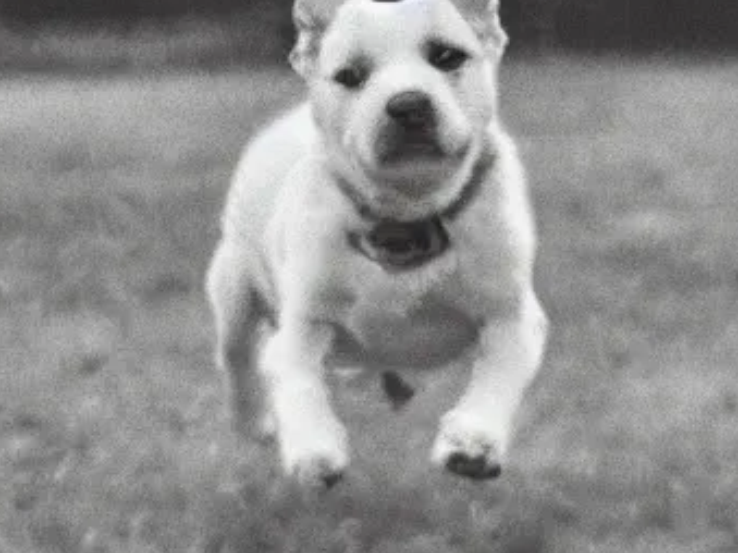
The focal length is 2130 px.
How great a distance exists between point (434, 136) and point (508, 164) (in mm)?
593

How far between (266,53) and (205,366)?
2697 centimetres

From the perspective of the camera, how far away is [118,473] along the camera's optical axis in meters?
6.87

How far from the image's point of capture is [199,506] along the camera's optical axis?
251 inches

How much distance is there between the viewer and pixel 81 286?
10840 mm

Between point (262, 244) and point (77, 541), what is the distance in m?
1.50

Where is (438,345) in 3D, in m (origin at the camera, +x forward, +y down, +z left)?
(4.52, 0.14, -0.15)

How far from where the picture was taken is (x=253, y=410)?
580cm

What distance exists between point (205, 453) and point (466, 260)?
2.85 m

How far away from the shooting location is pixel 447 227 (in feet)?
14.3

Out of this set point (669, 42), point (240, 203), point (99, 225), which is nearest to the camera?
point (240, 203)

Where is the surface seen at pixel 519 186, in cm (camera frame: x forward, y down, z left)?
(457, -19, -32)

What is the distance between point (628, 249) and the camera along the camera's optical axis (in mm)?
11865

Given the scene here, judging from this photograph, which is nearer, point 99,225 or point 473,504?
point 473,504

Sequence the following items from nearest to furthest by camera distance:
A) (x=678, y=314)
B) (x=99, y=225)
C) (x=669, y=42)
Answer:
1. (x=678, y=314)
2. (x=99, y=225)
3. (x=669, y=42)

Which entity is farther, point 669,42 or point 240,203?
point 669,42

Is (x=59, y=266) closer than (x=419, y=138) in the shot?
No

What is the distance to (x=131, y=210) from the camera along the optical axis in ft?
45.2

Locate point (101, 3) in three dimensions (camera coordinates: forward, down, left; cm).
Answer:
(4381, -565, 553)

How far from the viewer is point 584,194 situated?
13915 millimetres

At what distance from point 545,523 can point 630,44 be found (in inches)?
1301

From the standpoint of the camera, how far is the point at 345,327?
4527 millimetres

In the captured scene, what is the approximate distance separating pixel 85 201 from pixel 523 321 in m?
10.1
